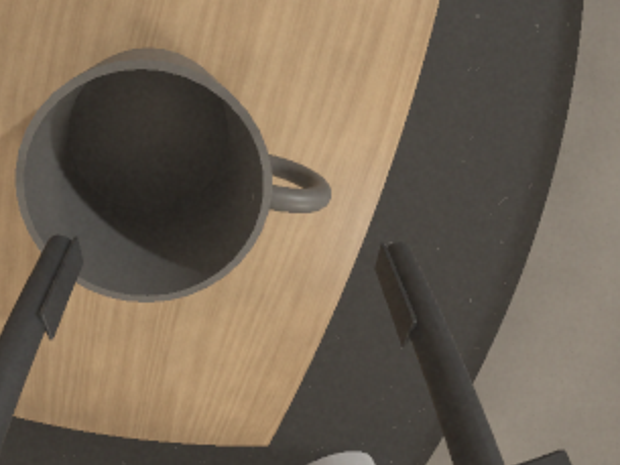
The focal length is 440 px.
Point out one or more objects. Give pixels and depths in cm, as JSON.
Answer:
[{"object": "mug", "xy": [153, 177], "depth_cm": 21.3}]

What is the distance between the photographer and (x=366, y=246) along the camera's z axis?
11.17 inches

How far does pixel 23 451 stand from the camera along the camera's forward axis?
0.931 ft

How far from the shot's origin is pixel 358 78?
0.752 ft

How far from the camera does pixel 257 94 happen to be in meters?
0.215

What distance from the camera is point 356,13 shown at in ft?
0.698

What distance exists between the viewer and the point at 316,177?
7.61 inches

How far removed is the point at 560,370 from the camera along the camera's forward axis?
54.3 centimetres
